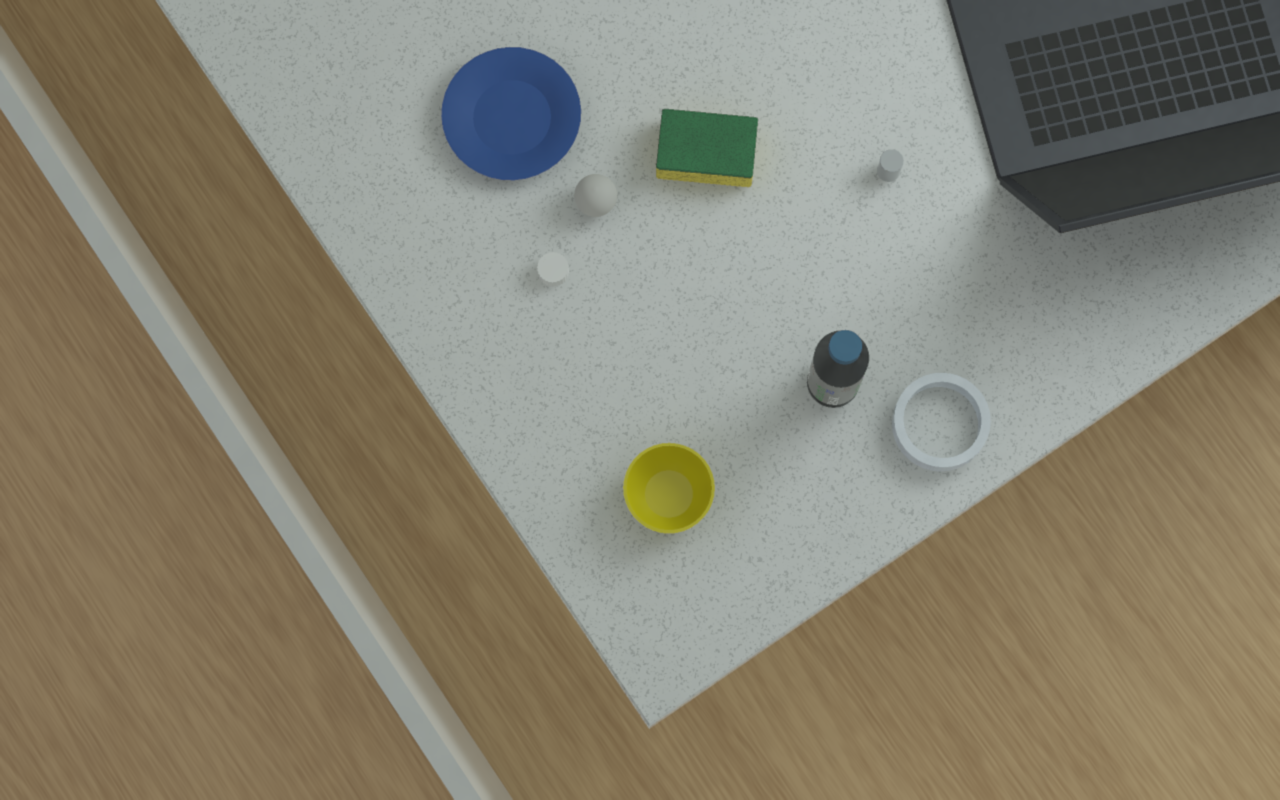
| dist the spot at (1190, 56) to the plate @ (511, 113) | 0.69 m |
| the spot at (1137, 123) → the cylinder @ (890, 165) length | 0.26 m |
| range to the cylinder @ (890, 165) | 2.36 m |
| lens-to-spot at (1190, 56) distance | 2.40 m |
